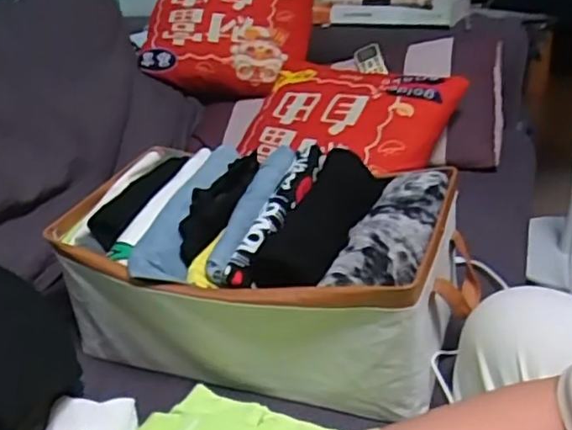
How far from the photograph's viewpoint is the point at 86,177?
3.350 ft

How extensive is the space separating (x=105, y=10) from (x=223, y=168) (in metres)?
0.625

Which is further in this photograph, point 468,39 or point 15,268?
point 468,39

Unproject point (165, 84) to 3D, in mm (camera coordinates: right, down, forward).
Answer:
(-252, -271, 1324)

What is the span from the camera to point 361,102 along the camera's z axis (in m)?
1.071

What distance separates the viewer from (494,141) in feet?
3.680

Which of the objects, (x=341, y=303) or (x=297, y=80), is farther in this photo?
(x=297, y=80)

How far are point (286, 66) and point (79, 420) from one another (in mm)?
801

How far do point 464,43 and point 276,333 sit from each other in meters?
0.818

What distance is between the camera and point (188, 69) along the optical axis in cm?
130.1

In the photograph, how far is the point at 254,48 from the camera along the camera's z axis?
127.9 centimetres

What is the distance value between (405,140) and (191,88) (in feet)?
1.718

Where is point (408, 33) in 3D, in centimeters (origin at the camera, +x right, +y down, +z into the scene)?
(24.7, -36.6, 131.4)

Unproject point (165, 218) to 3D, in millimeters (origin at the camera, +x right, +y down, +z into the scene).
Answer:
(-156, 4, 818)

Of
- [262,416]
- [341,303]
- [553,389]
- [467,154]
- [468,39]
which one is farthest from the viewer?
[468,39]

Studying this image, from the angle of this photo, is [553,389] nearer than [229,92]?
Yes

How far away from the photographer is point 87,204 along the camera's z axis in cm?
87.3

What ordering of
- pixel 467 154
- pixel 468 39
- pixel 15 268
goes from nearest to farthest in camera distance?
pixel 15 268 → pixel 467 154 → pixel 468 39

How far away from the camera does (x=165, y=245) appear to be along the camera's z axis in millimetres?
771

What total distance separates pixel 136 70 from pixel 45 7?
0.226 meters

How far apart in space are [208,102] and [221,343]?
751mm

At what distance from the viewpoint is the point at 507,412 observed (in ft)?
1.370

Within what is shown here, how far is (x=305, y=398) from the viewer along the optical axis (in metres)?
0.757
